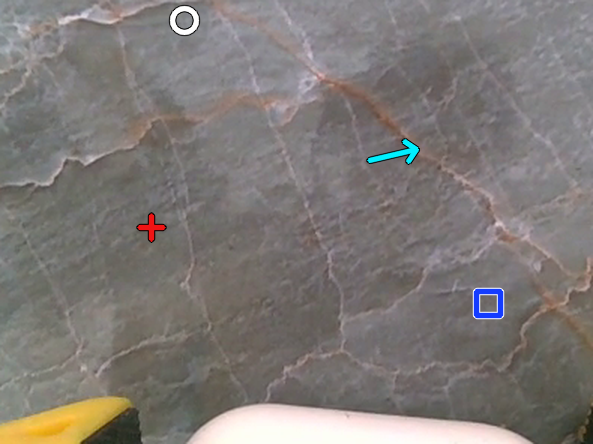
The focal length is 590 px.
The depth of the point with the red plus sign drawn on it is 9.8cm.
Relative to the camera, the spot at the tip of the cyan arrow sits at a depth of 8.8cm.
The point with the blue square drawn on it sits 8.9cm from the camera.
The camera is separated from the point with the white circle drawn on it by 9.1cm.
